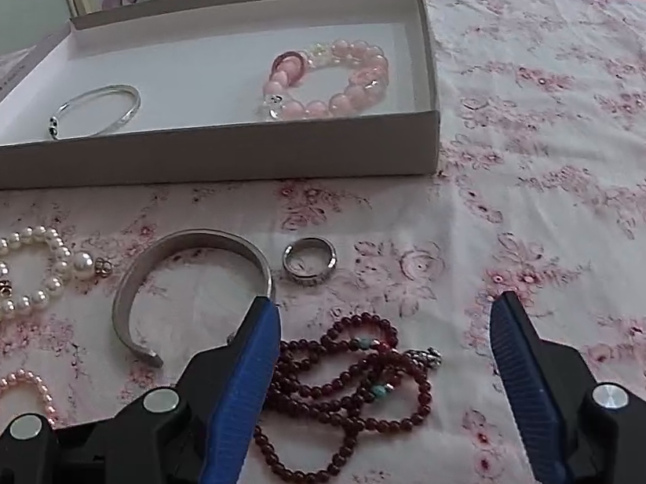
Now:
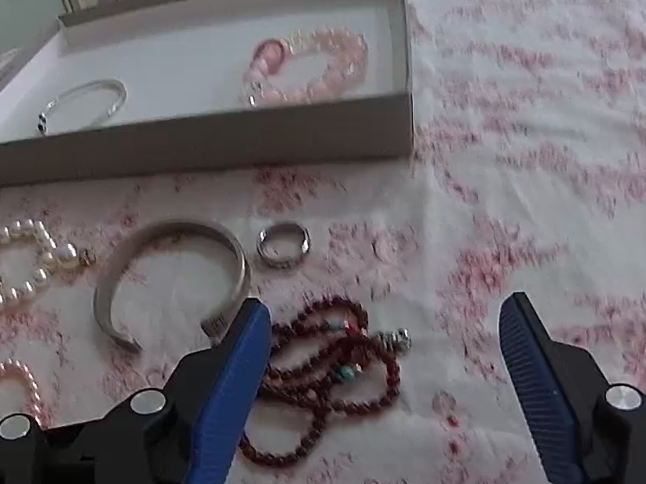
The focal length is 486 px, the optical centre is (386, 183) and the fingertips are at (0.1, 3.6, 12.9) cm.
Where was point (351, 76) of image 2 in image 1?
[373, 92]
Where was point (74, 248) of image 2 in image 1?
[90, 257]
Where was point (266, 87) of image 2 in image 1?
[287, 100]
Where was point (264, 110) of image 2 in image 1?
[285, 124]
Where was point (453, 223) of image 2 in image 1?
[478, 243]
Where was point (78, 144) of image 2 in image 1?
[92, 150]
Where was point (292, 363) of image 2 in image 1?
[322, 380]
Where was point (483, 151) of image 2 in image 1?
[506, 171]
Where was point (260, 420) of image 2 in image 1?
[288, 436]
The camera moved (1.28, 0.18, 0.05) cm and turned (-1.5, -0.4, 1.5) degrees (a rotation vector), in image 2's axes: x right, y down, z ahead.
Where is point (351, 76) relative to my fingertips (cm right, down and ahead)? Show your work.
Match in image 1: (373, 92)
Lens distortion: small
With the camera's turn undone = (373, 92) rotated by (1.5, 0.4, -1.5) degrees = (374, 79)
Disparity in x = 374 - 351 = 23 px
Pixels from centre = 374 - 386 = -12 px
Depth = (focal length * move right - pixels from centre * move ahead) / disparity = (486 * 1.28 - (-12) * 0.05) / 23 = (622.08 - (-0.6)) / 23 = 622.68 / 23 = 27.1 cm
Right of the camera = (x - centre x) * depth / focal length = (351 - 386) * 27.1 / 486 = -2.0 cm
Down from the camera = (y - centre y) * depth / focal length = (76 - 183) * 27.1 / 486 = -6.0 cm
Offset = (right, down, depth) - fingertips = (-2.0, -6.0, 27.1) - (0.1, 3.6, 12.9) = (-2.1, -9.6, 14.2) cm
Between the fingers? no
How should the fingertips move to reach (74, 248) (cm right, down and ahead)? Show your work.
Match in image 1: (90, 257)
Lens distortion: too large to triangulate
Depth by eye ~ 18.8 cm
Right of the camera ~ -14.3 cm
Down from the camera ~ 3.0 cm
Offset = (right, down, depth) - fingertips = (-14.3, 3.0, 18.8) - (0.1, 3.6, 12.9) = (-14.4, -0.6, 5.9) cm
Between the fingers? no
